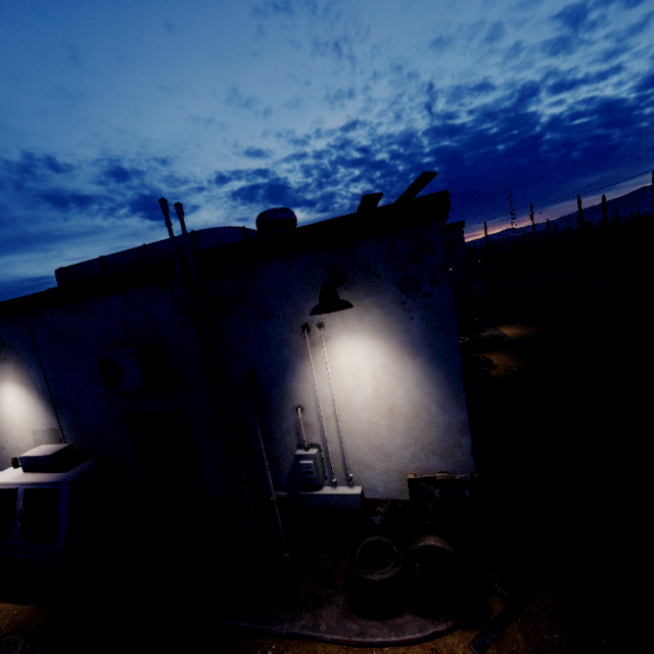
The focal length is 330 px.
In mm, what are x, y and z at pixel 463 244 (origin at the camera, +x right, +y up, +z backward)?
(5557, 3351, -13320)

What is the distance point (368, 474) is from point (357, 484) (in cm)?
22

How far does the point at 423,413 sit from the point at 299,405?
151cm

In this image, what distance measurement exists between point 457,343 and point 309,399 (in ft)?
6.17

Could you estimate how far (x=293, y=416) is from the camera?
4.23 meters

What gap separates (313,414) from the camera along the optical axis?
13.6ft

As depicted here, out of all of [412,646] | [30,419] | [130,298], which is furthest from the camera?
[30,419]

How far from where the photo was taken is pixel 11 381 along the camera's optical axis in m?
5.58

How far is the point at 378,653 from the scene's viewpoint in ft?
10.5

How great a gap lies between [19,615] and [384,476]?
5.40 meters

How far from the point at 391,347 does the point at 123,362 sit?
136 inches

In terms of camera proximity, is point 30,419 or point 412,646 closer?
point 412,646

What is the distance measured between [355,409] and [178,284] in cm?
282

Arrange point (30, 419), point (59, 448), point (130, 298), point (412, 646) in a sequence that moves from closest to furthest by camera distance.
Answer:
point (412, 646), point (130, 298), point (59, 448), point (30, 419)

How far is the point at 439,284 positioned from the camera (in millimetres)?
3475

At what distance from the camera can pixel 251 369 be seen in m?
4.27

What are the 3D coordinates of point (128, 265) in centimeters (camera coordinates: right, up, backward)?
(-348, 108, -573)

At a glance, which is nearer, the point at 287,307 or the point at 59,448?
the point at 287,307

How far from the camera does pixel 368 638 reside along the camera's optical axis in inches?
130

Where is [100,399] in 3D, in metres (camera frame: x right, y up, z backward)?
(-3.52, -1.12, -5.09)

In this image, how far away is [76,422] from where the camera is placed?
17.5ft

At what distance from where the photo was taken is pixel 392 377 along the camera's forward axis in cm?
379

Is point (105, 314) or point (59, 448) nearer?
point (105, 314)
